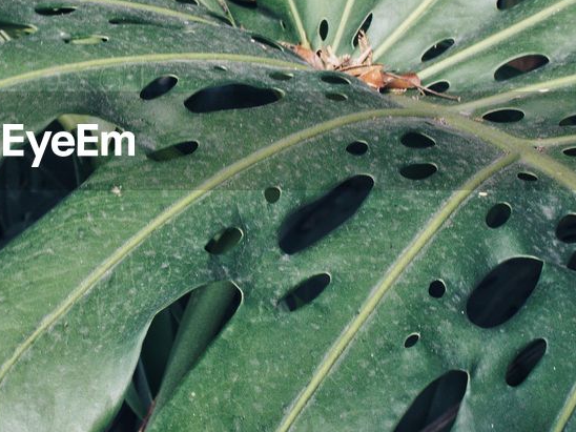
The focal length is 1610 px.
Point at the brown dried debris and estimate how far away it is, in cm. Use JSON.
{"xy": [363, 67], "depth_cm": 73.6}
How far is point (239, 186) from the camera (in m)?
0.607
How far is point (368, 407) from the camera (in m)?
0.564
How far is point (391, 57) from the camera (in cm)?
74.7
